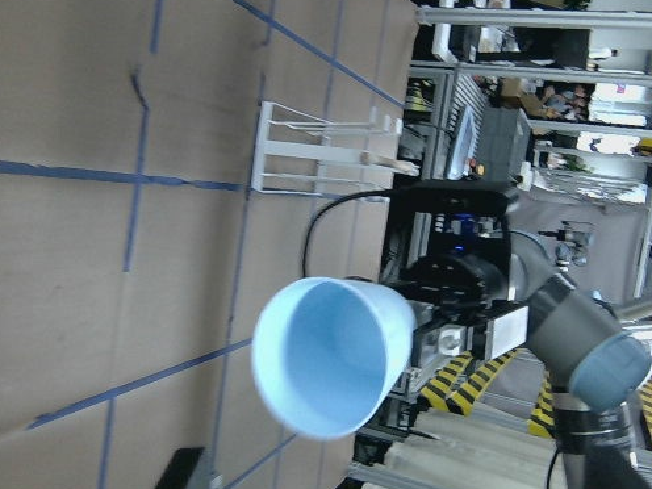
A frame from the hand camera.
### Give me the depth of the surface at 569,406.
Approx. 22 in

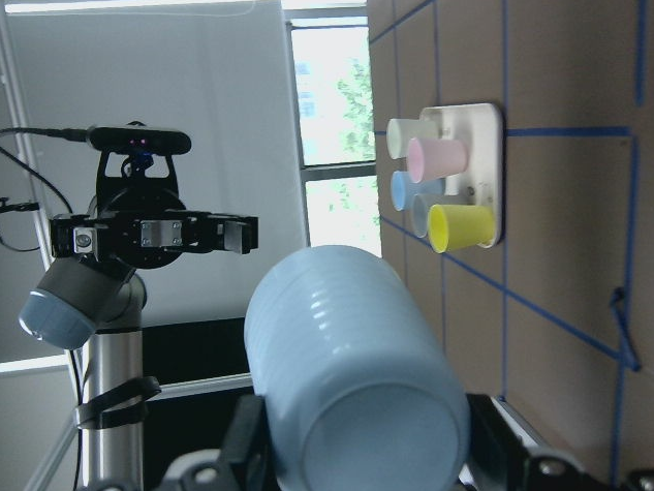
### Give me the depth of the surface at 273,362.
Approx. 6 in

